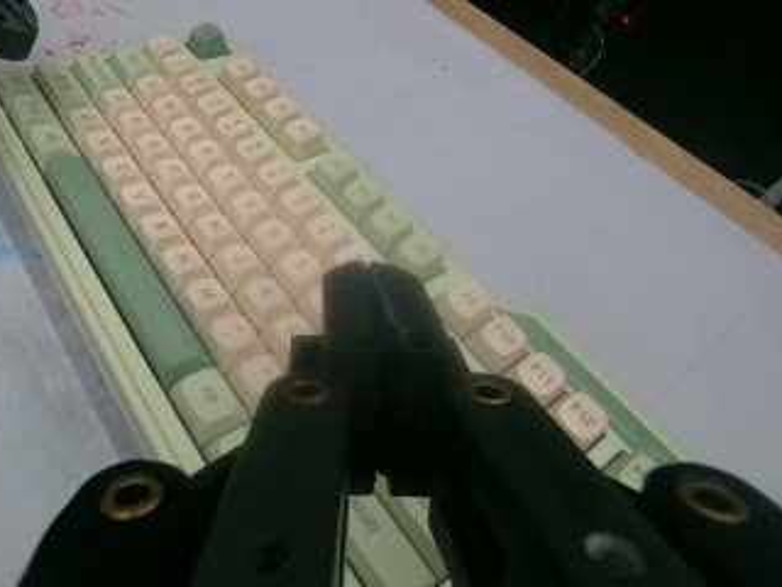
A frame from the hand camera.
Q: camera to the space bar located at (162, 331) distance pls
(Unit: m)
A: 0.181 metres, roughly.
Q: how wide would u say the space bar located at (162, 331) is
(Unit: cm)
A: I'd put it at 1.7 centimetres.
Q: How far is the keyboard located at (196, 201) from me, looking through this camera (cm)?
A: Somewhere near 21.8 centimetres.
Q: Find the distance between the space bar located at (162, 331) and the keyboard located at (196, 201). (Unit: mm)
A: It's about 63 millimetres.
